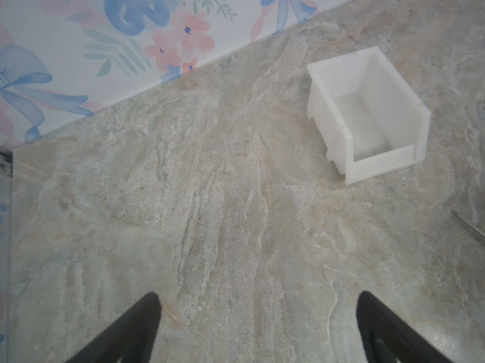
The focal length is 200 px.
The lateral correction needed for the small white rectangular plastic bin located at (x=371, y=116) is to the right.
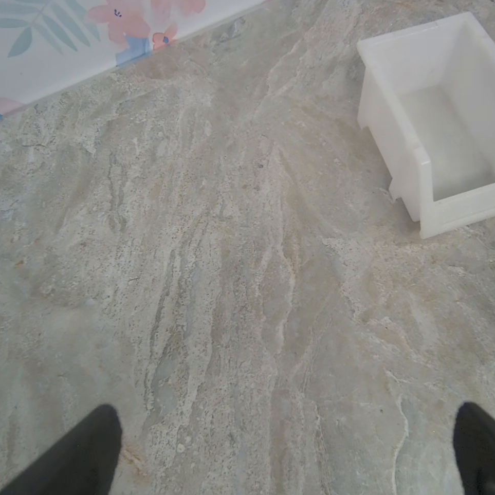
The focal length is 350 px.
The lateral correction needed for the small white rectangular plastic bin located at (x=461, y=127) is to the right.
